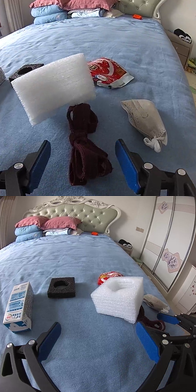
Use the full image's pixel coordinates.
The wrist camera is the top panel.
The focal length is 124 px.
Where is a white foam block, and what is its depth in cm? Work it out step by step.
Location: (54, 86)
Edge pixels: (45, 64), (64, 106)
Apparent size = sqrt((64 - 45)**2 + (106 - 64)**2) = 46 px
Physical size ~ 4.9 cm
Distance = focal length * physical size / apparent size = 124 * 4.9 / 46 = 13.2 cm
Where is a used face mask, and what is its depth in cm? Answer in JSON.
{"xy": [145, 116], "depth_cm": 13.4}
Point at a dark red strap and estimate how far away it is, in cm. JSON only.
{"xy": [82, 128], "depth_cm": 14.1}
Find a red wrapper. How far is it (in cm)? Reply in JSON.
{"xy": [108, 71], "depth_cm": 22.8}
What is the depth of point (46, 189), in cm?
10.8
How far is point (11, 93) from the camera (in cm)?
23.2
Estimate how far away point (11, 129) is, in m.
0.17
